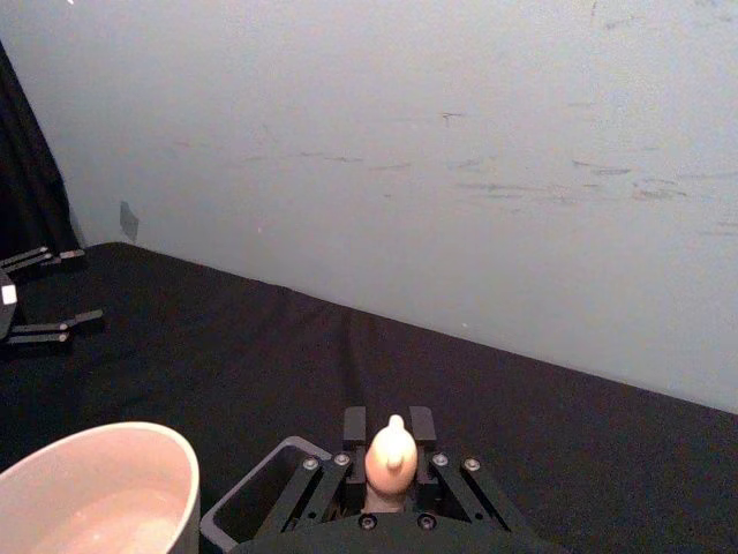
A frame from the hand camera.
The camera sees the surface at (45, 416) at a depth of 42 centimetres.
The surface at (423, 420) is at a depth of 15 centimetres.
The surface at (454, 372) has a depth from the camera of 42 centimetres.
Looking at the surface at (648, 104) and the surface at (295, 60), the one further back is the surface at (295, 60).
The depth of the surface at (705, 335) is 34 centimetres.
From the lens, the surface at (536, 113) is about 34 centimetres away.
